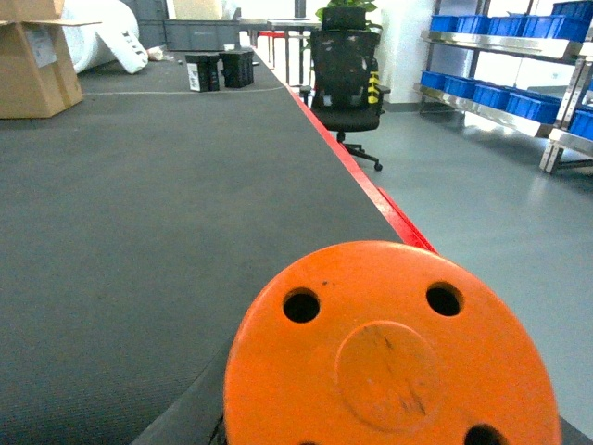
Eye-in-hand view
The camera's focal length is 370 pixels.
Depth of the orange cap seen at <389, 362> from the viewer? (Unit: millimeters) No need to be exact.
70
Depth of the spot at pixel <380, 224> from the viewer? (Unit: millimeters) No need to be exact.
583
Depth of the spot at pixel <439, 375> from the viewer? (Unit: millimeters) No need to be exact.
68
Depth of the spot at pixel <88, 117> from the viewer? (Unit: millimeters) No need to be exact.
1111
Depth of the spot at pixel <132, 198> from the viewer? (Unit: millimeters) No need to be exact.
652
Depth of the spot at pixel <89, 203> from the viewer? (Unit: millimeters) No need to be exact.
634
